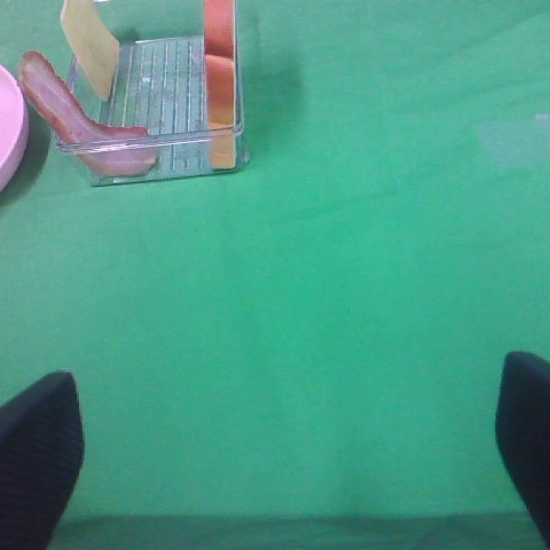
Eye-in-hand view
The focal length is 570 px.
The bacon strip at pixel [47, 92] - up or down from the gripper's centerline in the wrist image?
It has to go up to point at the bacon strip at pixel [47, 92].
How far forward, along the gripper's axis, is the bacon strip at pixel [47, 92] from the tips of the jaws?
12.0 inches forward.
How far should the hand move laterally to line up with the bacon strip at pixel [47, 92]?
Close to 5.9 inches to the left.
